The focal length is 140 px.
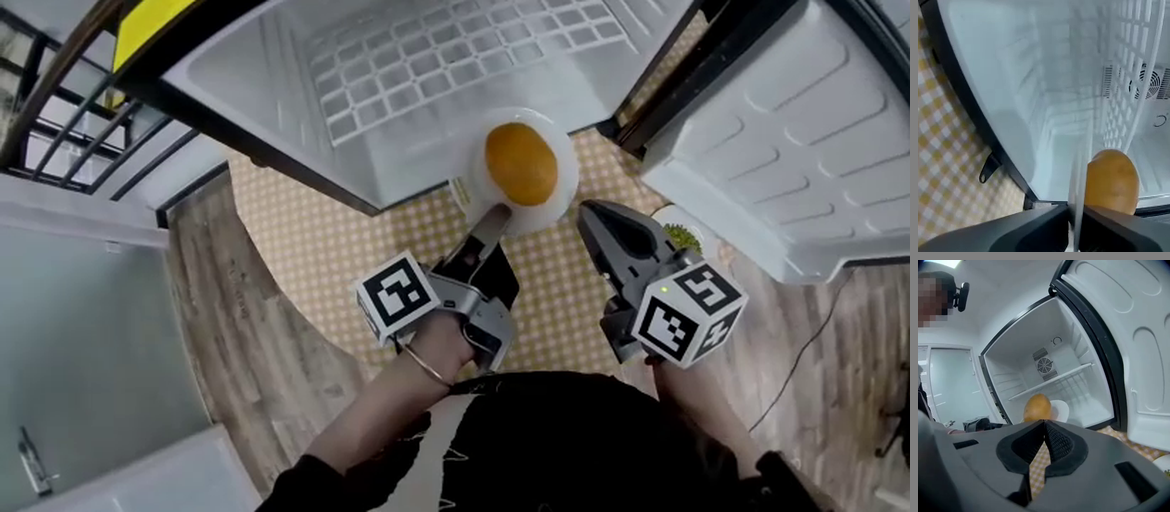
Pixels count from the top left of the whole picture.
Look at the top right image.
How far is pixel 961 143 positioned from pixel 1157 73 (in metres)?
0.41

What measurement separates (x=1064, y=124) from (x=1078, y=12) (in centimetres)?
29.1

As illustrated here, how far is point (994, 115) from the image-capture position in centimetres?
16.3

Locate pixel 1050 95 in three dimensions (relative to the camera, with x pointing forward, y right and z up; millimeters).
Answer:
(360, 15, 78)

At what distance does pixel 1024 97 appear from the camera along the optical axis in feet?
0.80

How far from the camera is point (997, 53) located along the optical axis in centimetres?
15.9

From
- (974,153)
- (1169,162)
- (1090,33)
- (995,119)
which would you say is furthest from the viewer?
(1169,162)

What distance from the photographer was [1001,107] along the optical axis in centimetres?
17.6

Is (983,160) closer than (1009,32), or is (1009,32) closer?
(1009,32)

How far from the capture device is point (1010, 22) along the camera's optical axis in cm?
17.6

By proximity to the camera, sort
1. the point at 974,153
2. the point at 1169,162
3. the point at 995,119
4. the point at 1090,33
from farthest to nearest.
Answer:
the point at 1169,162 → the point at 1090,33 → the point at 974,153 → the point at 995,119

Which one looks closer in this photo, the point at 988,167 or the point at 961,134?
the point at 961,134

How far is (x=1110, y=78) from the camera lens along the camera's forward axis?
0.30 m

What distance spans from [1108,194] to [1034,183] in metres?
0.20

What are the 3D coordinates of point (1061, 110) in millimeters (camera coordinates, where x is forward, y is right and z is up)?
(387, 47, 43)

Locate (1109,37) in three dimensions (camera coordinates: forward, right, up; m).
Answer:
(0.244, 0.128, 0.188)

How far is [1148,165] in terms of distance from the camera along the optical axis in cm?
30.3

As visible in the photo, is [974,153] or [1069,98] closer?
[974,153]

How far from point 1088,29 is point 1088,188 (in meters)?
0.29

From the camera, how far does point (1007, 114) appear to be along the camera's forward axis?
0.621ft

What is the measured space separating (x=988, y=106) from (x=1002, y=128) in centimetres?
3.8

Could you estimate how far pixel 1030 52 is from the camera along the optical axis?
26.0cm
